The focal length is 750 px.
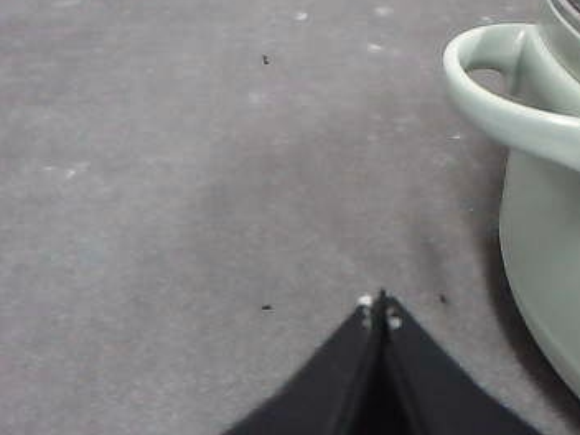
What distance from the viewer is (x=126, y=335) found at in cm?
30.3

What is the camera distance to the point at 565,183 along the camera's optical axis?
0.688 ft

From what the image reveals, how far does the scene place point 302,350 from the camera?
0.944 feet

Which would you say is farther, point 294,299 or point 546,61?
point 294,299

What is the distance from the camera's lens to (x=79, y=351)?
0.976ft

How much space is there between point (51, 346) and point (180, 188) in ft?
0.360

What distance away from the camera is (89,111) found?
0.459 m

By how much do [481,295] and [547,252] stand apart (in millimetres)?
78

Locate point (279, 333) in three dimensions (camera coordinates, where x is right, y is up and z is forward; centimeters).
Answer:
(-0.4, -4.5, 29.5)

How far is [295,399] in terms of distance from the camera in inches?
3.75

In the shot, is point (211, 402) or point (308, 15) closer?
point (211, 402)

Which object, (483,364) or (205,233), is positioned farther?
(205,233)

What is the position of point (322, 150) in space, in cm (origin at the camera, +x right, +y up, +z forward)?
(1.7, 3.6, 40.5)

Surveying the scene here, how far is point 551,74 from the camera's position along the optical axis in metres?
0.204

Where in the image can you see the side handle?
(541,106)

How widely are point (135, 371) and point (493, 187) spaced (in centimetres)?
18.9

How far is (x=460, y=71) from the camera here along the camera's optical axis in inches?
7.92

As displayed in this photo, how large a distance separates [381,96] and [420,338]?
0.353 metres
